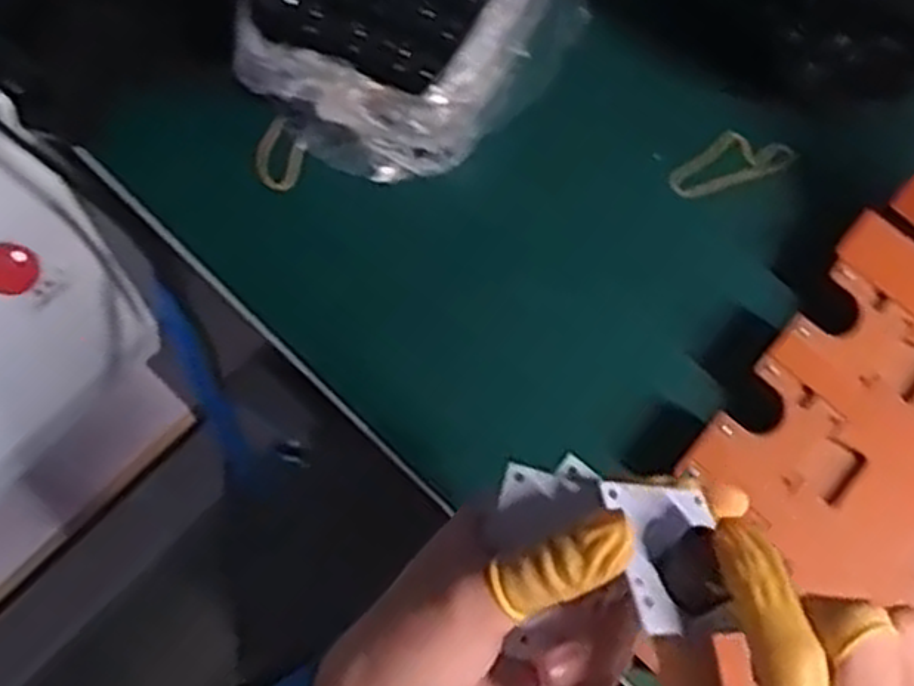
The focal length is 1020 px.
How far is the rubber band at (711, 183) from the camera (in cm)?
54.7
